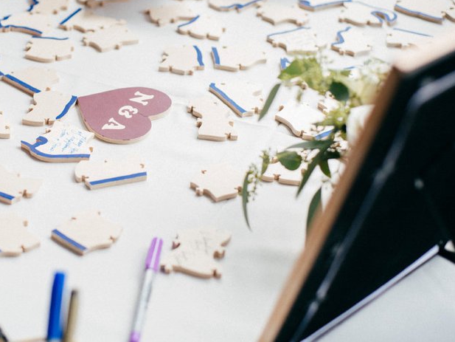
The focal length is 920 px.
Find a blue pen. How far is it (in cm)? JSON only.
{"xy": [56, 309], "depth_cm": 76.1}
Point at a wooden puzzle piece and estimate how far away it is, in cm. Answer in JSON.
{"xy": [123, 112], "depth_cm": 108.8}
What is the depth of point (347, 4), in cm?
129.9
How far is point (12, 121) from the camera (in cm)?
108.1
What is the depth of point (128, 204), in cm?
97.4
